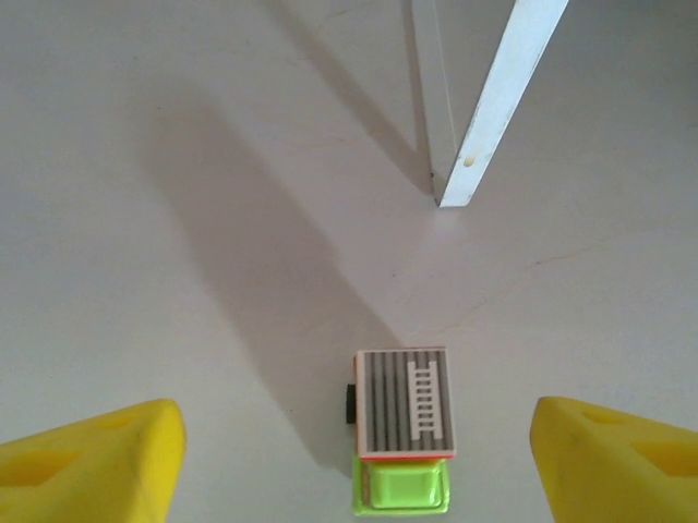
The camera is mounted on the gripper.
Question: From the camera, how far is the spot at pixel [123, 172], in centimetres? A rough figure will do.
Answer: The depth is 18 cm.

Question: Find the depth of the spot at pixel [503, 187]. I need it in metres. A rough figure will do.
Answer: 0.18 m or so.

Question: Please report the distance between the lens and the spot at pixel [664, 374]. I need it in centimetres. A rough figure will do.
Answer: Estimated at 15 cm.

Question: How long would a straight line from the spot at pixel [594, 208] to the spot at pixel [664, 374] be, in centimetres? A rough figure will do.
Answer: Close to 7 cm.

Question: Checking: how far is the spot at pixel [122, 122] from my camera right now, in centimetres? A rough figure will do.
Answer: Approximately 19 cm.

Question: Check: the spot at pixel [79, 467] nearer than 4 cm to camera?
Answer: no

